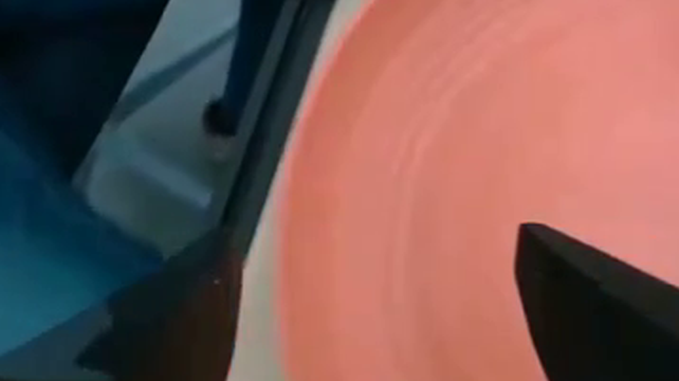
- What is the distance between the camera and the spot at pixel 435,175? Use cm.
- 20.7 cm
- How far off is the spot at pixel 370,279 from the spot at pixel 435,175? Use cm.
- 4.1 cm
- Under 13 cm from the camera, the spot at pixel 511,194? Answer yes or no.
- no
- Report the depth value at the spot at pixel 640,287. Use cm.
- 8.1 cm
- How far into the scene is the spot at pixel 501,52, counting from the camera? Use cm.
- 21.4 cm
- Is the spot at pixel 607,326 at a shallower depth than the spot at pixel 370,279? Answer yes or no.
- yes
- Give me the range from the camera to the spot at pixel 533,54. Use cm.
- 21.2 cm
